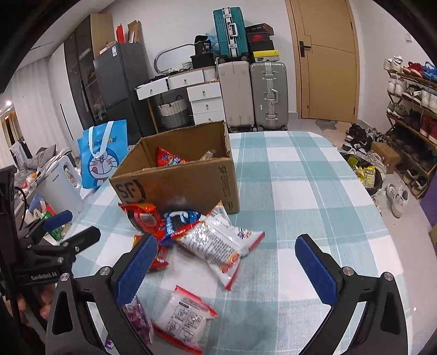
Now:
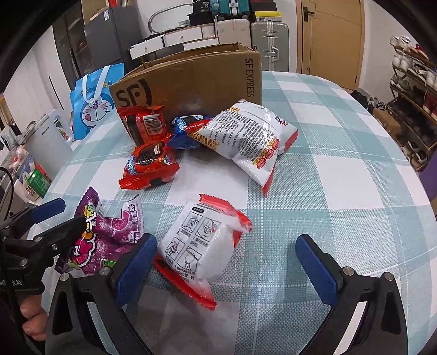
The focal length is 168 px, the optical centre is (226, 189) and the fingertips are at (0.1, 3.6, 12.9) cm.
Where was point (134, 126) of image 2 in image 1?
[133, 219]
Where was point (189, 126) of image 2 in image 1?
[174, 233]
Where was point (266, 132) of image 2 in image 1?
[228, 249]
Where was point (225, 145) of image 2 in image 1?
[199, 254]
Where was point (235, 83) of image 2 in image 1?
[213, 187]
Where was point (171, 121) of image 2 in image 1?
[163, 214]
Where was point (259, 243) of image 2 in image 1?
[220, 323]
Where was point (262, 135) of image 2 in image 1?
[225, 251]
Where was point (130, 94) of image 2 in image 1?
[127, 188]
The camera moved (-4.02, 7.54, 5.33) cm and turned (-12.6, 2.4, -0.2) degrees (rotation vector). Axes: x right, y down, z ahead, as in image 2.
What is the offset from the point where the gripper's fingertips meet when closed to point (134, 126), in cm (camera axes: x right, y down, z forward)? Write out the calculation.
Match in image 1: (133, 219)
Lens distortion: too large to triangulate
Depth by eye ≈ 17.8 cm
Right of the camera ≈ -11.6 cm
Down from the camera ≈ -7.9 cm
Offset = (right, down, depth) − fingertips = (-11.6, -7.9, 17.8) − (0.1, 3.6, 12.9) = (-11.7, -11.5, 4.9) cm
Would closing now pinch that exact spot? no
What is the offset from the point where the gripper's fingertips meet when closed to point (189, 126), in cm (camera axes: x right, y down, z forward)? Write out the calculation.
Match in image 1: (174, 233)
Lens distortion: too large to triangulate
Depth by eye ≈ 16.0 cm
Right of the camera ≈ -3.7 cm
Down from the camera ≈ -6.4 cm
Offset = (right, down, depth) − fingertips = (-3.7, -6.4, 16.0) − (0.1, 3.6, 12.9) = (-3.8, -10.0, 3.1) cm
Would closing now pinch that exact spot? no
